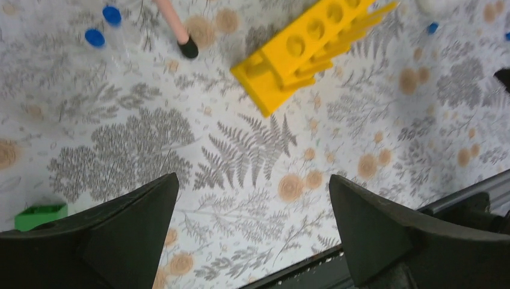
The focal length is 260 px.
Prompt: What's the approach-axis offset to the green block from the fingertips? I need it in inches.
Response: 0.8 inches or so.

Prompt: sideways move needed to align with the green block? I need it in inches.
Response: Estimate: 7.8 inches to the left.

